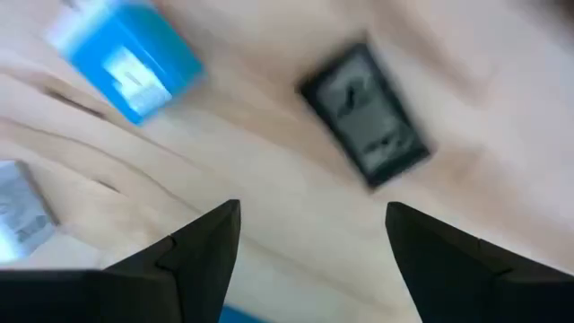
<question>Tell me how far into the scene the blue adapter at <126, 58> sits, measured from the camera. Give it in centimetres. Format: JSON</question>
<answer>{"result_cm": 9.6}</answer>
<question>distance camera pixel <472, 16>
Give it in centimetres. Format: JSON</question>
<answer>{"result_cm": 11.9}</answer>
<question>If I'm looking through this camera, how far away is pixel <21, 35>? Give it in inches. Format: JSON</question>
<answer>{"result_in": 4.9}</answer>
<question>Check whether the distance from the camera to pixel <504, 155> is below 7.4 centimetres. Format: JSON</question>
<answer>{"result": false}</answer>
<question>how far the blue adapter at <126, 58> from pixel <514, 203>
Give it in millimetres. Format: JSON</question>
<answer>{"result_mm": 191}</answer>
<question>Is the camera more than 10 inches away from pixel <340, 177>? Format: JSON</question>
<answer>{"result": false}</answer>
